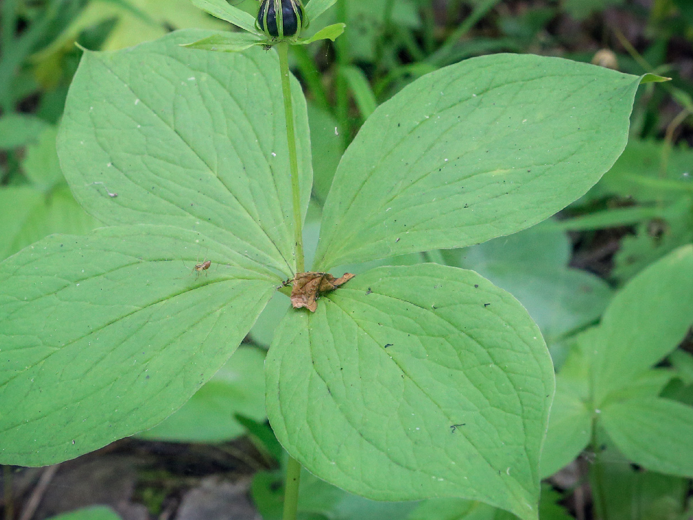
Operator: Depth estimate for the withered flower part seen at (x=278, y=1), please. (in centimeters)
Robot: 22.4 centimeters
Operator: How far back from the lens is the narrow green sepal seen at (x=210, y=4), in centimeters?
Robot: 23.0 centimeters
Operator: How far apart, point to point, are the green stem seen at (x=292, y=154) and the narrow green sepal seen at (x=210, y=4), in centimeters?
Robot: 3.9 centimeters
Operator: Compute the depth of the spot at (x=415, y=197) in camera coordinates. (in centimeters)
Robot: 25.3 centimeters
